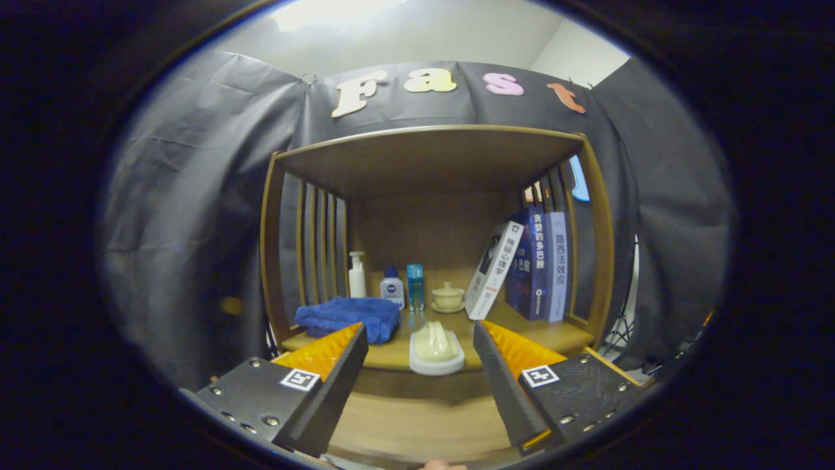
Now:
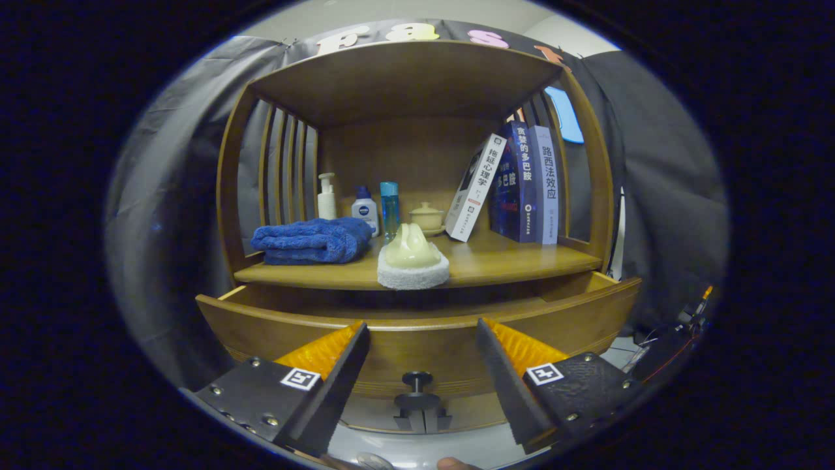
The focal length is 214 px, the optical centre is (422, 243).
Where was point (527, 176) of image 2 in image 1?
[540, 264]
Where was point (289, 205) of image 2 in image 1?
[324, 278]
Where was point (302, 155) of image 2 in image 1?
[333, 229]
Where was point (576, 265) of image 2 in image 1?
[575, 344]
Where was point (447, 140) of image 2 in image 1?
[469, 217]
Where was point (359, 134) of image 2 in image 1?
[386, 208]
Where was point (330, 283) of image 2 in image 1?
[370, 366]
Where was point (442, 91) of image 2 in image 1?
[464, 173]
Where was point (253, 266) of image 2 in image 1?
[296, 336]
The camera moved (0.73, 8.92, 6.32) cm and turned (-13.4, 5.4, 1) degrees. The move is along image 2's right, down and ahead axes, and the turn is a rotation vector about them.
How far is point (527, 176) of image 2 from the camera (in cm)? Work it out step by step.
Same point in image 1: (540, 264)
Lens distortion: too large to triangulate
Depth by eye: about 33.5 cm
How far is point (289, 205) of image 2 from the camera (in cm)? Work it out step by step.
Same point in image 1: (324, 278)
Lens distortion: too large to triangulate
Depth by eye: about 38.8 cm
